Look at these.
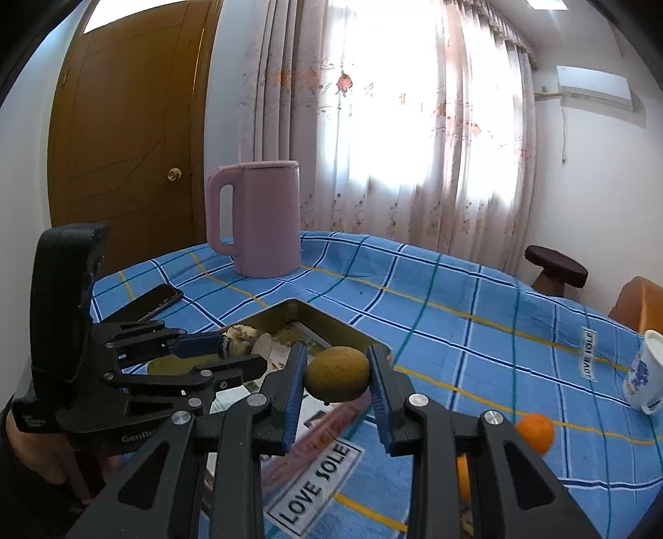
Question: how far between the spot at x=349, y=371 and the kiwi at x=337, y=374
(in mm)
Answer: about 5mm

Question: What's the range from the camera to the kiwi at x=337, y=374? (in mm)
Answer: about 97mm

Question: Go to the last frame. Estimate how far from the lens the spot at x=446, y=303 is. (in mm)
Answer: about 382mm

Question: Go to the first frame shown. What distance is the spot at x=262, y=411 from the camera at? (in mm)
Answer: about 70mm

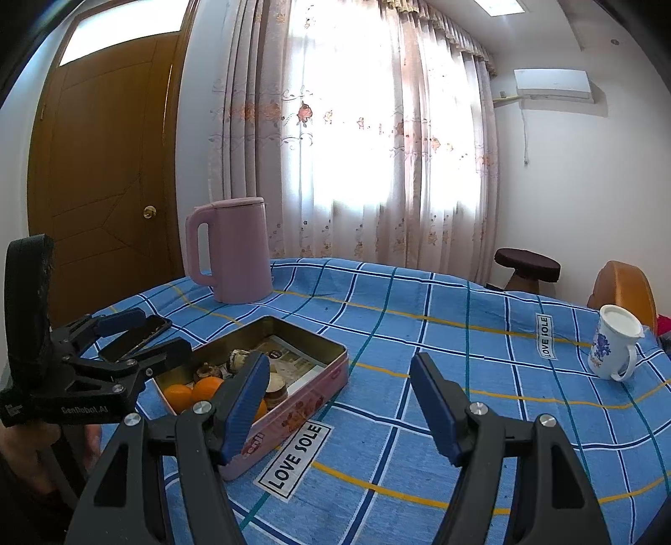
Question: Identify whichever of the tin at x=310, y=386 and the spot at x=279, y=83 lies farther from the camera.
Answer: the spot at x=279, y=83

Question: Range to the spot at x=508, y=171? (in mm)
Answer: about 1923mm

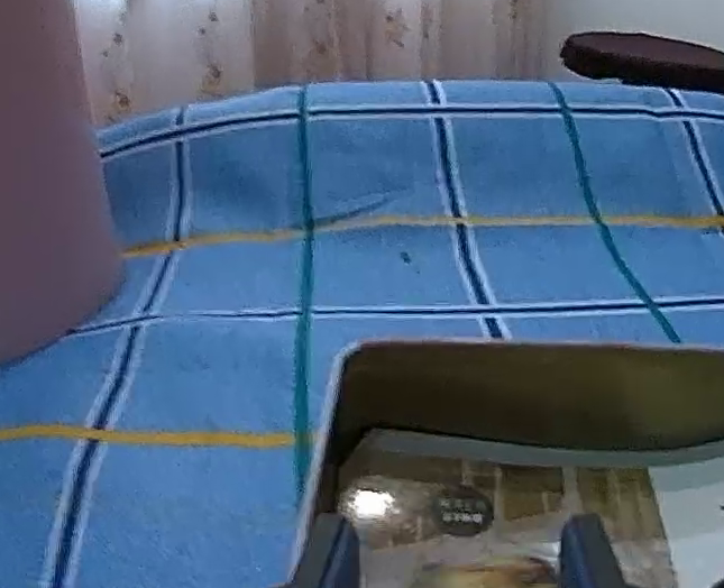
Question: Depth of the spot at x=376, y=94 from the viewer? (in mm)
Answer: about 403mm

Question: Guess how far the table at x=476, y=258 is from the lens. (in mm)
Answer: about 336mm

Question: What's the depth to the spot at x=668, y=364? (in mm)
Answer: about 188mm

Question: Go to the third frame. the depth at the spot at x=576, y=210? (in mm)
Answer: about 364mm

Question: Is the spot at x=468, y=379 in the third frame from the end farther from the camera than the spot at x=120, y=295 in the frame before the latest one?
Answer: no

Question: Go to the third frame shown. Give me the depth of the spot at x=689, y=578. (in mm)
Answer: about 165mm

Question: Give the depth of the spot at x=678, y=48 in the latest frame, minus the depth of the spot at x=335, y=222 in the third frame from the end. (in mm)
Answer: 823mm

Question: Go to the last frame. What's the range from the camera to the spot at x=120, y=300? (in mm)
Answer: about 325mm

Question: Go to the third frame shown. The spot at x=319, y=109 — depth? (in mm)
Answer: about 394mm

